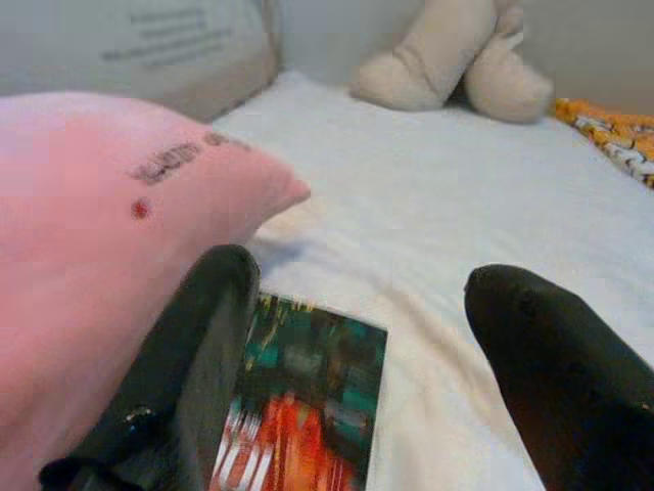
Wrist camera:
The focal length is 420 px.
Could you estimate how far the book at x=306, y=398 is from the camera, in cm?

28.2 centimeters.

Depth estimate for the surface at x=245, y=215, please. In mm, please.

327 millimeters.

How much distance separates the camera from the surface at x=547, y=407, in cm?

7.2 centimeters.

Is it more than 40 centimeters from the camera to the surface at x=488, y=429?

Nope.

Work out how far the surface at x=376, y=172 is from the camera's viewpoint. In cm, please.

64.3 centimeters.

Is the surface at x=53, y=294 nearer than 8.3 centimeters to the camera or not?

Nope.

